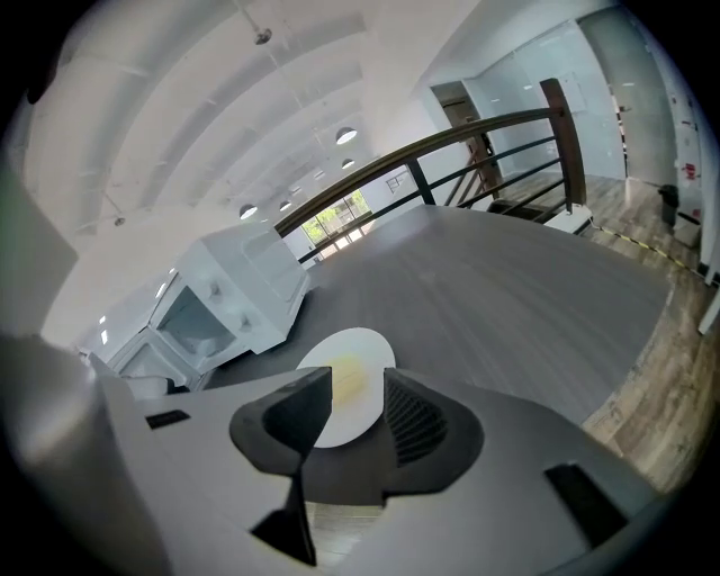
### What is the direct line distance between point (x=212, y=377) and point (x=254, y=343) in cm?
roughly 28.1 cm

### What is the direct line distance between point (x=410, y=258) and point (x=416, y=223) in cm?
roughly 24.2 cm

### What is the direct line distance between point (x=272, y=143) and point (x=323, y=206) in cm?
roughly 473.5 cm

